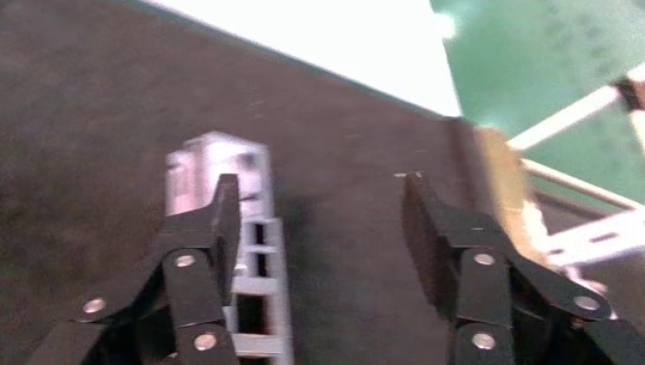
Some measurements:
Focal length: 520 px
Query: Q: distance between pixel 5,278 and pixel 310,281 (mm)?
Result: About 135 millimeters.
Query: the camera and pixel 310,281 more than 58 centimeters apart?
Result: Nope.
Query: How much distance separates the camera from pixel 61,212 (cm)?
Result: About 18.9 centimeters.
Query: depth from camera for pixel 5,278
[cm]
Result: About 16.9 centimeters.
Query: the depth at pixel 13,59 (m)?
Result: About 0.201 meters.
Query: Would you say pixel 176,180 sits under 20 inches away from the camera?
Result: Yep.
